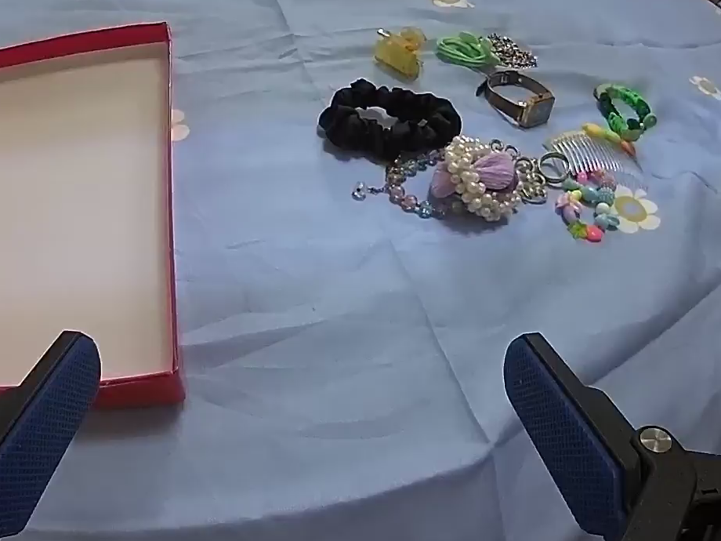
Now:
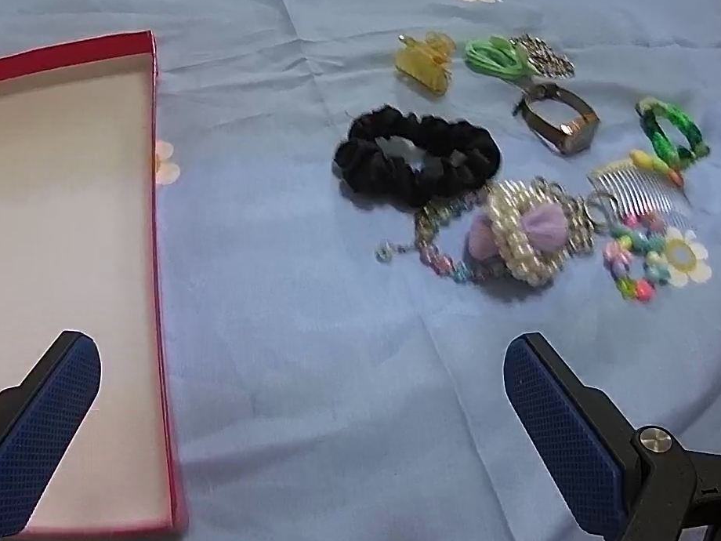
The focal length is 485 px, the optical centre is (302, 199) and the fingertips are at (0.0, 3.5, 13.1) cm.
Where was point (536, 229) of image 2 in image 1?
[486, 169]
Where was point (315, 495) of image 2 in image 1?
[298, 374]
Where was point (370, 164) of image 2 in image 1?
[347, 123]
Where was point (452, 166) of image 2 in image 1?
[418, 126]
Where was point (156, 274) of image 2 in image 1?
[169, 208]
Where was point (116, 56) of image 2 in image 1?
[135, 44]
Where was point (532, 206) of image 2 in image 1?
[485, 154]
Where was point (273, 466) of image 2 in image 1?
[261, 350]
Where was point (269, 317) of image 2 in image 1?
[262, 237]
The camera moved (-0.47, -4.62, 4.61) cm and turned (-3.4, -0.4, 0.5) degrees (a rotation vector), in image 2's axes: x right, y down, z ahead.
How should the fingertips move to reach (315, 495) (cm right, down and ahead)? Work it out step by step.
In image 1: (298, 374)
Lens distortion: too large to triangulate
Depth ≈ 15.5 cm
Right of the camera ≈ 0.5 cm
Down from the camera ≈ 10.9 cm
Offset = (right, down, depth) - fingertips = (0.5, 10.9, 15.5) - (0.0, 3.5, 13.1) = (0.5, 7.4, 2.4) cm
Would the fingertips close on that exact spot? no
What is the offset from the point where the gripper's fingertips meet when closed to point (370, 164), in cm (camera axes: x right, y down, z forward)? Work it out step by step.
In image 1: (347, 123)
Lens distortion: small
Corrected for the turn = (347, 123) rotated by (3.4, 0.4, -0.5) degrees = (350, 93)
Disparity in y = 93 - 164 = -71 px
Pixels from centre = 93 - 199 = -106 px
Depth = (focal length * move down - pixels from centre * move ahead) / disparity = (485 * (-4.62) - (-106) * 4.61) / (-71) = (-2240.7 - (-488.66)) / (-71) = -1752.04 / (-71) = 24.7 cm
Right of the camera = (x - centre x) * depth / focal length = (370 - 302) * 24.7 / 485 = 3.5 cm
Down from the camera = (y - centre y) * depth / focal length = (164 - 199) * 24.7 / 485 = -1.8 cm
Offset = (right, down, depth) - fingertips = (3.5, -1.8, 24.7) - (0.0, 3.5, 13.1) = (3.5, -5.3, 11.6) cm
Would the fingertips close on that exact spot? no
